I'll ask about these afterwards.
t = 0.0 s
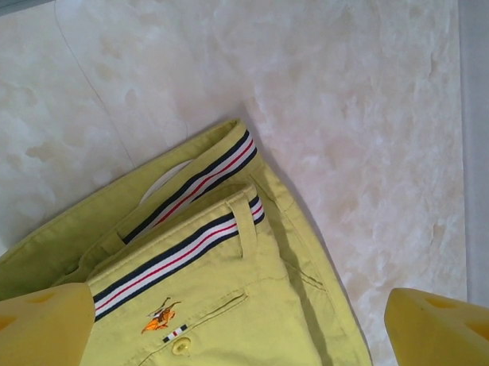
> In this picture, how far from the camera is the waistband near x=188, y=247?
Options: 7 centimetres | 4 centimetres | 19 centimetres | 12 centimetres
19 centimetres
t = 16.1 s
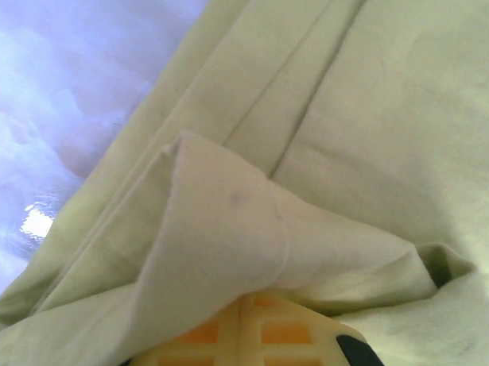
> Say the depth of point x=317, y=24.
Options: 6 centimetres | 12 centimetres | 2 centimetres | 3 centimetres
12 centimetres
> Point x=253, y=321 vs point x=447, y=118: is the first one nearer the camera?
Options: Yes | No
Yes
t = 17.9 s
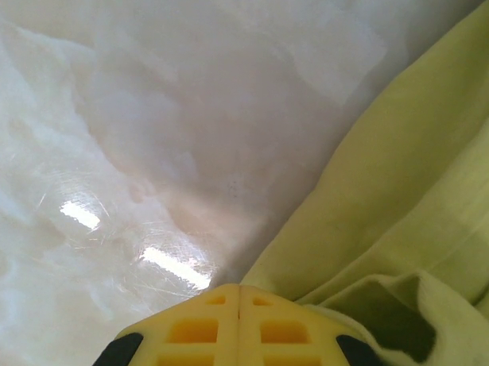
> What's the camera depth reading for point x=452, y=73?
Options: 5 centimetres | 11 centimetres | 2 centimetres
11 centimetres
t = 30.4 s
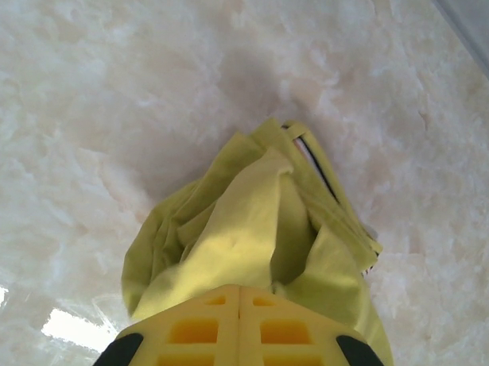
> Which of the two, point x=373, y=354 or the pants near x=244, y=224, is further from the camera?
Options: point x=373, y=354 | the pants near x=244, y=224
the pants near x=244, y=224
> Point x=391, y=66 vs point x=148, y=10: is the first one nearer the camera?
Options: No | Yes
No
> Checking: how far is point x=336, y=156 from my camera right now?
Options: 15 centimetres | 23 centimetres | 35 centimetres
35 centimetres
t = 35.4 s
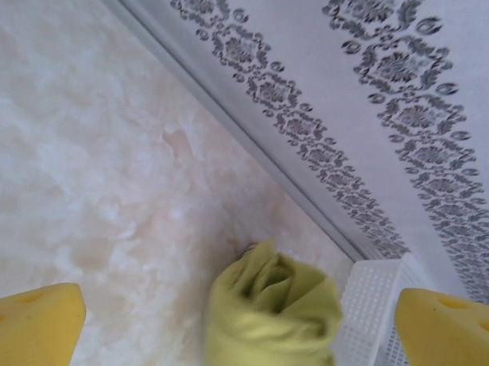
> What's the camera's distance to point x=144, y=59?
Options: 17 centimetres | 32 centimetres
32 centimetres
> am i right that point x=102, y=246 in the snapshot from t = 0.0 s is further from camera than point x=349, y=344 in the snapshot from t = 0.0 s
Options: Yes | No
No
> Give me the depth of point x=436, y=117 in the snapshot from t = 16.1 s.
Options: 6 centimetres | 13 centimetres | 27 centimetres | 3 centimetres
13 centimetres
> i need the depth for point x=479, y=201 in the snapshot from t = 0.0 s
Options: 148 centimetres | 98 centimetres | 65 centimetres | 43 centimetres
43 centimetres
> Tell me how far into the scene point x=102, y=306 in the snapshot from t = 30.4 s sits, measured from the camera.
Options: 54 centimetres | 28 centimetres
28 centimetres
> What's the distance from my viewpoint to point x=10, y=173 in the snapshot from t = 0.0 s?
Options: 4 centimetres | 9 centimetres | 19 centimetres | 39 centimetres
19 centimetres
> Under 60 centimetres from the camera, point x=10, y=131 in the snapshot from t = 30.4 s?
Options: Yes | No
Yes
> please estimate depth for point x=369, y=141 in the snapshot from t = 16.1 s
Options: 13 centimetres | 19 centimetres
13 centimetres
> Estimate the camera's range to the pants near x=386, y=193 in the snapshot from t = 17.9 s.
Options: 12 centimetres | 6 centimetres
12 centimetres
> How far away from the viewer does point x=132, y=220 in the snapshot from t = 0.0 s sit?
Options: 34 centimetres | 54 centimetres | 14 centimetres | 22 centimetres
22 centimetres
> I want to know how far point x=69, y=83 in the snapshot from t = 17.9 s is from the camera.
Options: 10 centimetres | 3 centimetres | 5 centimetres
10 centimetres
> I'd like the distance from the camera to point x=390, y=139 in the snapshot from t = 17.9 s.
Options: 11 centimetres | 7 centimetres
11 centimetres
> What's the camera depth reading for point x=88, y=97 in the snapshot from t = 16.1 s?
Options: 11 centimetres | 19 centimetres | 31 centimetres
11 centimetres
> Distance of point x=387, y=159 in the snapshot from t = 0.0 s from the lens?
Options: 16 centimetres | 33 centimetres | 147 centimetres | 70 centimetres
33 centimetres
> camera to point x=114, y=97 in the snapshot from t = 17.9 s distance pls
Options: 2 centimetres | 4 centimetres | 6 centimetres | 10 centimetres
10 centimetres
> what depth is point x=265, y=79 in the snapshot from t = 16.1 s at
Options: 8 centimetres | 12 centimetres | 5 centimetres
12 centimetres
